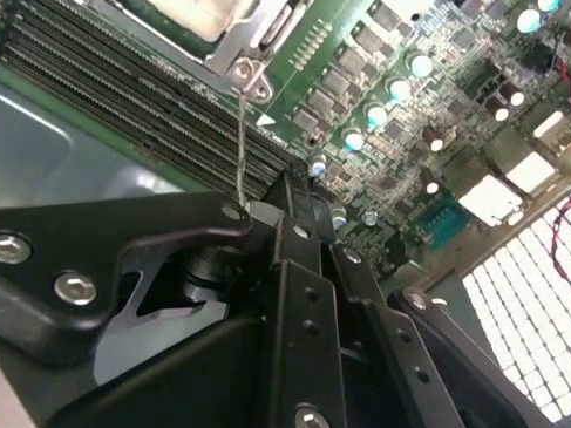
The range from the camera to point (372, 245) is 24.9cm.
The camera sees point (530, 228) at a depth of 19.6cm.
Of point (158, 127) and point (6, 352), the shallower in depth is point (6, 352).
Looking at point (273, 373) and point (459, 45), the camera sits closer to point (273, 373).
